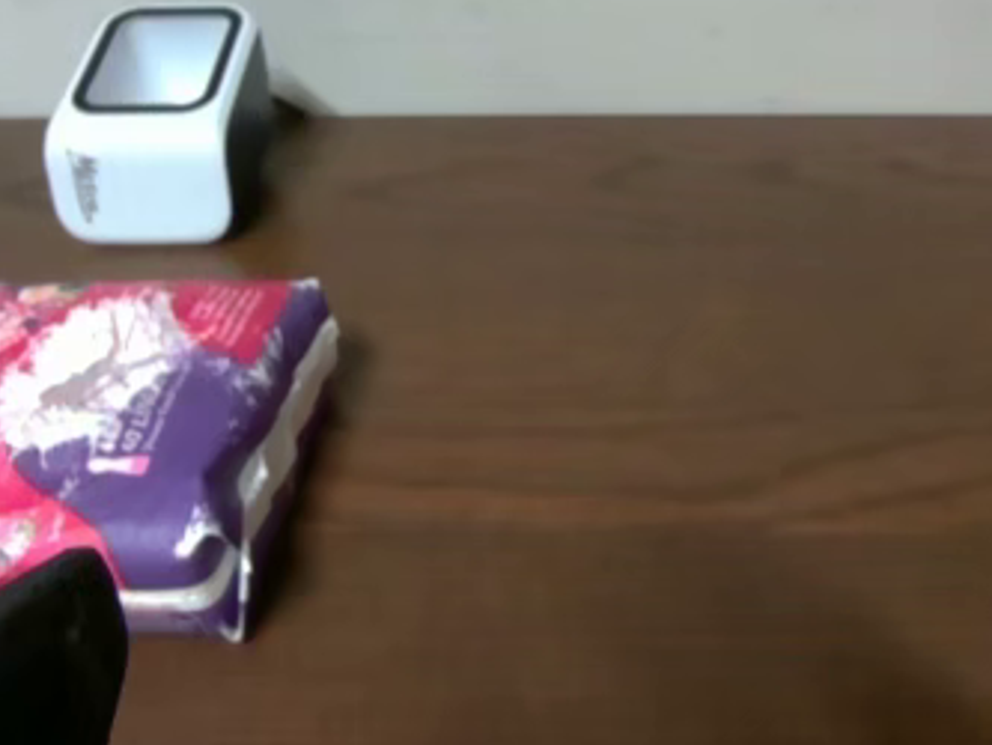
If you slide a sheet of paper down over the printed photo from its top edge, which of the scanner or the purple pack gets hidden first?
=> The scanner
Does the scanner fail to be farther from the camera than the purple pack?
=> No
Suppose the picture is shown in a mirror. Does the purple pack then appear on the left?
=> No
